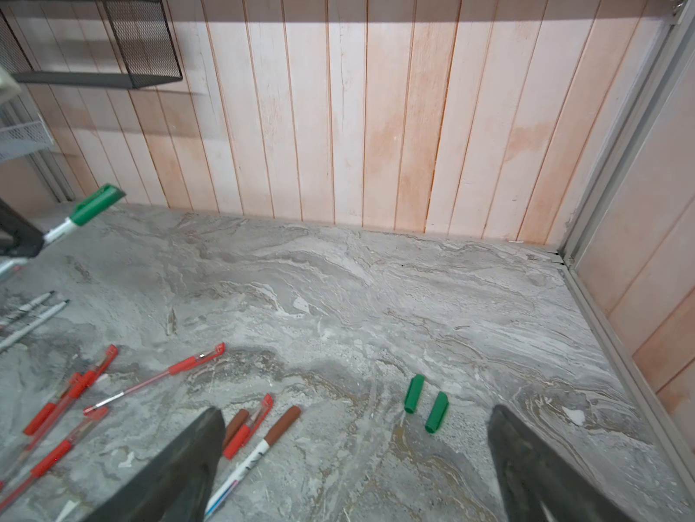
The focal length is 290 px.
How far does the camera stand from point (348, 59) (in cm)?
49.5

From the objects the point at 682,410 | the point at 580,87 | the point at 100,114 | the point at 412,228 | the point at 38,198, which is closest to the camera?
the point at 682,410

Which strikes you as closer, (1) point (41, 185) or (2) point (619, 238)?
(2) point (619, 238)

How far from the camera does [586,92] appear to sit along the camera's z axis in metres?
0.428

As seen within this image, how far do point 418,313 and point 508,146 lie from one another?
12.46 inches

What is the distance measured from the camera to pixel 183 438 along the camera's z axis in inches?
2.95

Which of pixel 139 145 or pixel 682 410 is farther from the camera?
pixel 139 145

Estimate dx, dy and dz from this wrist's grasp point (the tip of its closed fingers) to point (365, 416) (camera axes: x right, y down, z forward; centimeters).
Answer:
(1.6, 11.2, 22.9)

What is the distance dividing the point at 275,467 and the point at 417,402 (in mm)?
162

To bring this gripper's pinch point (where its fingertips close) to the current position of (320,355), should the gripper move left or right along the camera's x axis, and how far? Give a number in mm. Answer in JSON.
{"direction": "left", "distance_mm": 40}

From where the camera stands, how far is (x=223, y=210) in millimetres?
727

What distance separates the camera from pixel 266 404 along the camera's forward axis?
13.14 inches

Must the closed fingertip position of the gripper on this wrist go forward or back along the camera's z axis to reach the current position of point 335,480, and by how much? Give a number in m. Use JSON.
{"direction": "forward", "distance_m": 0.185}

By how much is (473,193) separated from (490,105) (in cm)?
14.3

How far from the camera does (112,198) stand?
0.251 m

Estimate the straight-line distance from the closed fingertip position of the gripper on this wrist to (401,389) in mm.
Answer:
273

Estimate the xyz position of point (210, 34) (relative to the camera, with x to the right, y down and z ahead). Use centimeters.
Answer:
(-24.6, -38.0, 52.9)

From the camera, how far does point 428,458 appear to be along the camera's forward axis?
0.290m

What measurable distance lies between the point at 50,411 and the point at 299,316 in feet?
0.961

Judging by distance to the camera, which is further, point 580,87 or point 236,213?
point 236,213

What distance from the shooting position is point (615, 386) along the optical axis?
0.333 m

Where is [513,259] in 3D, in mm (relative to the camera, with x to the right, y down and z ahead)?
(303, -2, 518)

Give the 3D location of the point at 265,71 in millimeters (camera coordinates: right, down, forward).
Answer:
(-150, -326, 538)

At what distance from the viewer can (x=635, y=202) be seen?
0.418 m

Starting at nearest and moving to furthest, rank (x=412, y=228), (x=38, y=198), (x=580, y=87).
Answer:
(x=580, y=87), (x=412, y=228), (x=38, y=198)

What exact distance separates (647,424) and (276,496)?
0.398m

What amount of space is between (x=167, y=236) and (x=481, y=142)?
642 millimetres
